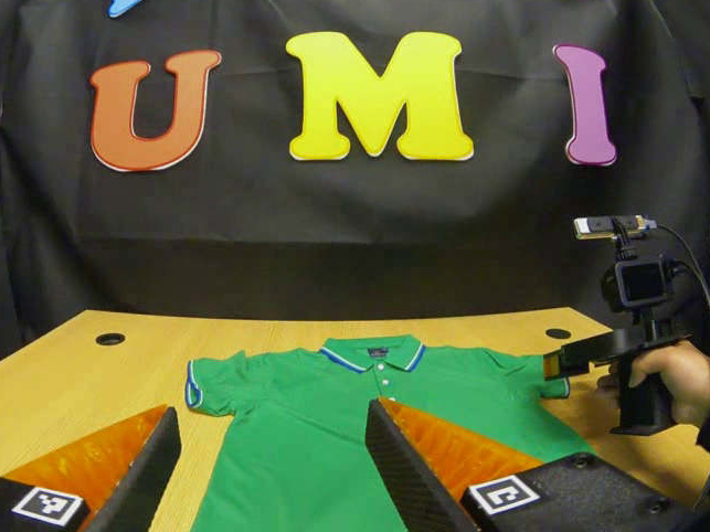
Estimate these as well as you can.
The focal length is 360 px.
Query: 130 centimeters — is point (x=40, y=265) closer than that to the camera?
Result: yes
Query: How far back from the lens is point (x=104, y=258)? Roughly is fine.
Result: 59 centimeters
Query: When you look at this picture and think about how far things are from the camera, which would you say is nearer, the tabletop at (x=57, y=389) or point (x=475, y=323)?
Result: the tabletop at (x=57, y=389)
